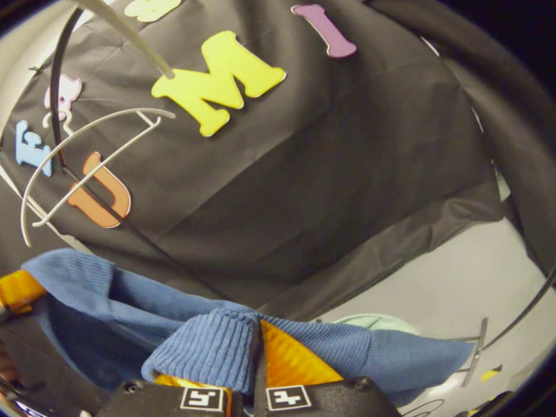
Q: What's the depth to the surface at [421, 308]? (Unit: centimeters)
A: 84.9
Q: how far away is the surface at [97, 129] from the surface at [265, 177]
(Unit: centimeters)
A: 66.4
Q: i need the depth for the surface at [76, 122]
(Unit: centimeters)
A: 55.7
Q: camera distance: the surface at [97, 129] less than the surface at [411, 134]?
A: yes
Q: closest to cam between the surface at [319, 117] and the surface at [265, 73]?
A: surface at [265, 73]
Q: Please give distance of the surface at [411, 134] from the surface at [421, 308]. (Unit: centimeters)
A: 87.0
